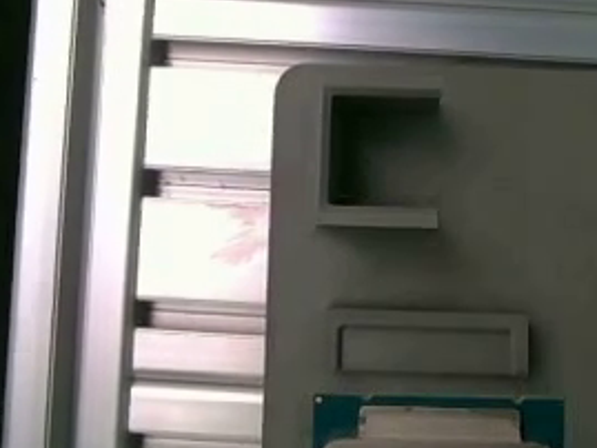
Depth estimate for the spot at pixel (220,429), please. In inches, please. 10.7
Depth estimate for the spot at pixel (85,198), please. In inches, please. 10.9
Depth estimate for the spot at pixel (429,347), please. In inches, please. 9.8
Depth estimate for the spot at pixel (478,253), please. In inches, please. 10.1
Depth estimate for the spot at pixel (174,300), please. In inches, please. 10.8
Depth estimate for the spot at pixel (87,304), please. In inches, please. 10.9
